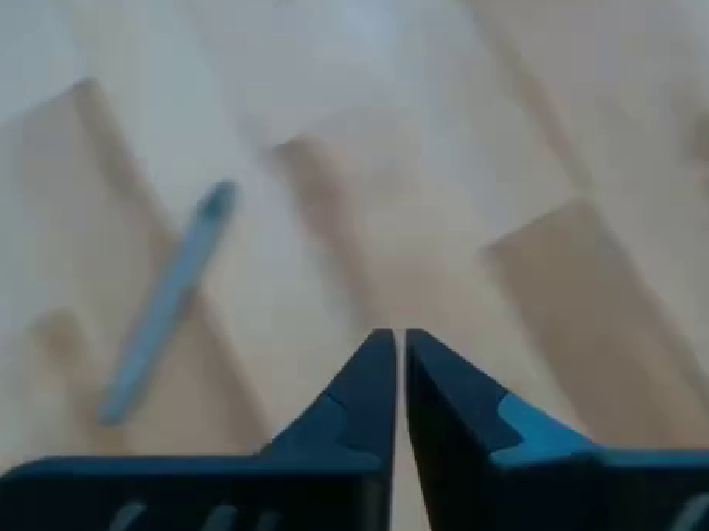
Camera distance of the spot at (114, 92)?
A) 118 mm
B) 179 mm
B
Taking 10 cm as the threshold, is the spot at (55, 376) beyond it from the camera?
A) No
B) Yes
B
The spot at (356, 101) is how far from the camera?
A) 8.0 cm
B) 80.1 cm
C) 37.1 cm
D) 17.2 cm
D
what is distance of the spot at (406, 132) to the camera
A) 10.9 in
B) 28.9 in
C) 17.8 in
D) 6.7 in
D
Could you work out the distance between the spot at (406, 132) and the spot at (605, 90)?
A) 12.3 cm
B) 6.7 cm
B
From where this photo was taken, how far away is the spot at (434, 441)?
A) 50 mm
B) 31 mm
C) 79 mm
C
